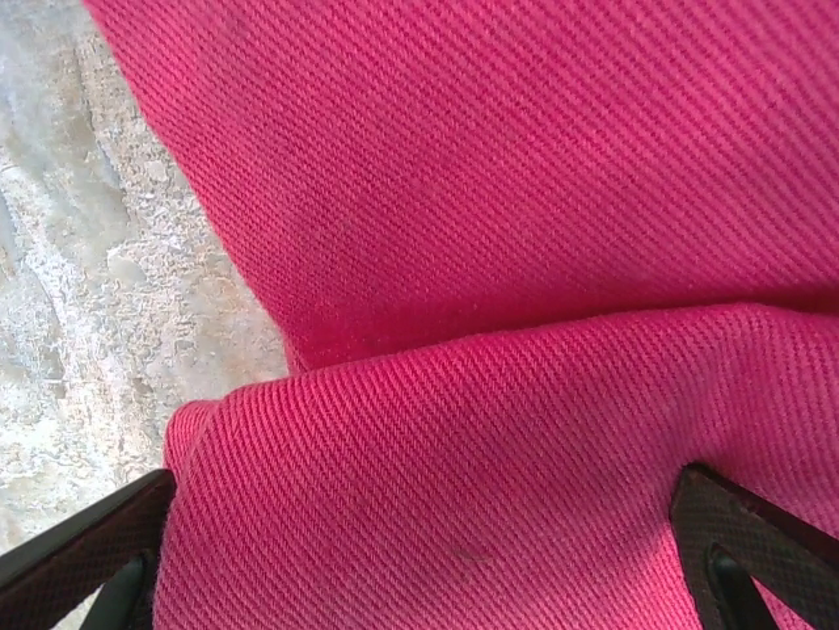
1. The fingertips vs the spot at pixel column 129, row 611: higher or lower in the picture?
Higher.
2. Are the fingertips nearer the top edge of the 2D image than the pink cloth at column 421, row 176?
No.
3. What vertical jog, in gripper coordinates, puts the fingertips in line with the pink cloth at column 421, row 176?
Up by 2.2in.
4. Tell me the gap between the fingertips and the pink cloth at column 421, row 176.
Approximately 2.3in.
